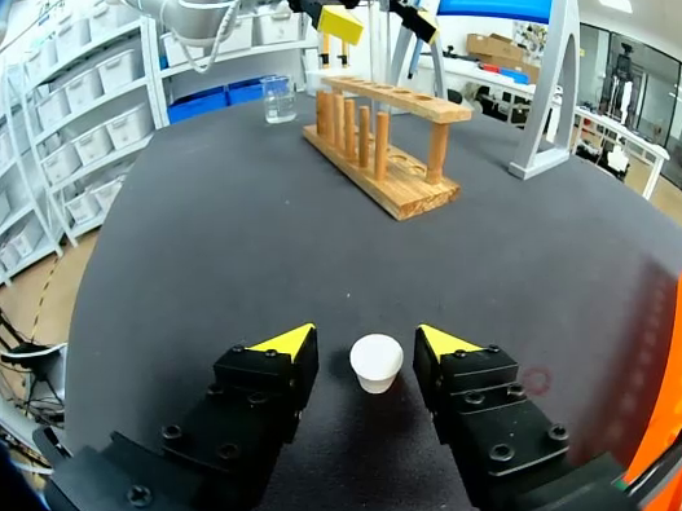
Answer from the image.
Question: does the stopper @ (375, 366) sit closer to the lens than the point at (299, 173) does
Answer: Yes

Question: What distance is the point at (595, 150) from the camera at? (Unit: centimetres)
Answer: About 183.2 centimetres from the camera.

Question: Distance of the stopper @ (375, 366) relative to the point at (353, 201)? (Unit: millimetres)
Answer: My estimate is 163 millimetres.

